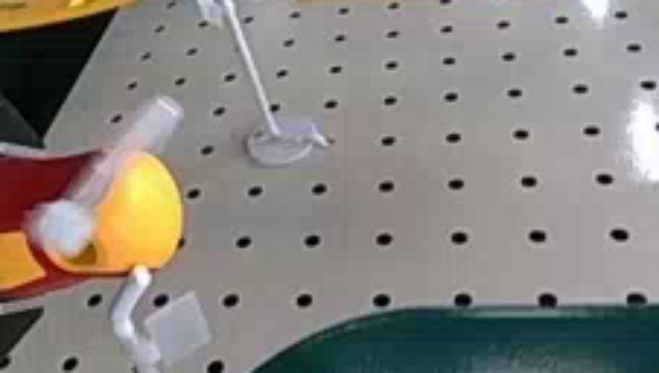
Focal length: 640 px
Operator: is point x=640, y=56 nearer to camera compared to point x=406, y=263
Return a boolean.
Robot: false
Operator: For point x=313, y=217 and point x=301, y=322, whose distance to the camera is larger?
Robot: Point x=313, y=217, by depth.
Operator: Looking at this photo, is point x=59, y=88 farther from the camera than point x=596, y=351? Return a boolean.
Robot: true
Operator: How far into the scene is point x=322, y=50, counting from the camera? Roughly is fine.
Robot: Close to 35 cm.
